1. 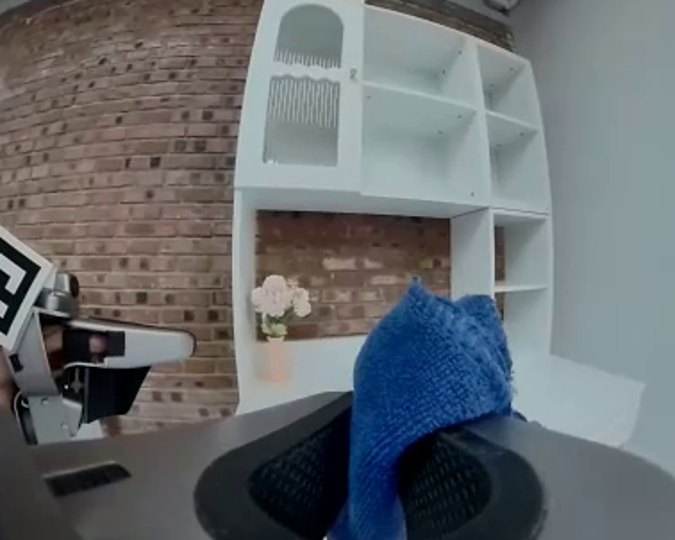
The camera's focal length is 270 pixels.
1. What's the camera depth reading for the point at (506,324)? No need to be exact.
Roughly 98 centimetres
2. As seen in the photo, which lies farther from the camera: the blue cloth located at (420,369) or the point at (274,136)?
The point at (274,136)
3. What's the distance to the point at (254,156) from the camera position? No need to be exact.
Roughly 61 centimetres
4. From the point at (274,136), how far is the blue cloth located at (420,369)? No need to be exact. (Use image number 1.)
Roughly 68 centimetres
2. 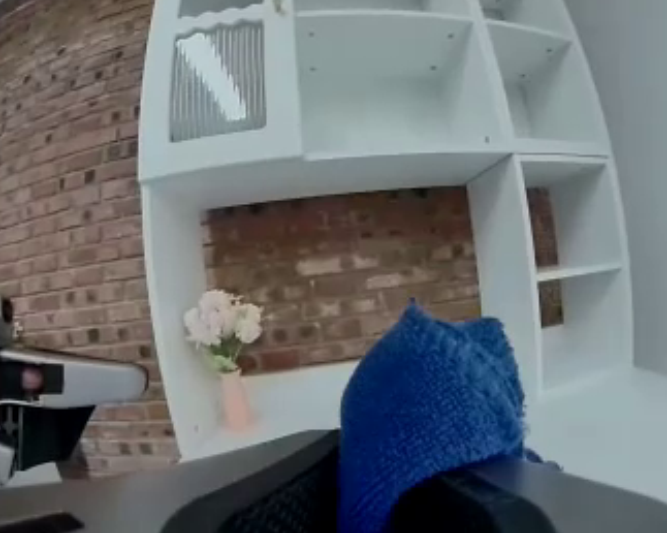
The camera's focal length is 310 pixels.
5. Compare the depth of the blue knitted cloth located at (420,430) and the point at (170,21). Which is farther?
The point at (170,21)
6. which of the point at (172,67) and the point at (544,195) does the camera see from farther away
The point at (544,195)
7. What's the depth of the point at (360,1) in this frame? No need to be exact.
Roughly 78 centimetres
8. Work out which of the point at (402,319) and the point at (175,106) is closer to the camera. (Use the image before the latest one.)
The point at (402,319)
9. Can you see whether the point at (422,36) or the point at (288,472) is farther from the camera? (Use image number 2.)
The point at (422,36)
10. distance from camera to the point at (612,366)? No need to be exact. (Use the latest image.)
Roughly 56 centimetres
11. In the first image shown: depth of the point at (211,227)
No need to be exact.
Roughly 91 centimetres
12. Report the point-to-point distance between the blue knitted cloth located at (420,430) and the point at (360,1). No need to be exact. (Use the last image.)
Roughly 109 centimetres
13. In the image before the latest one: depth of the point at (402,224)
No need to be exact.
Roughly 102 centimetres
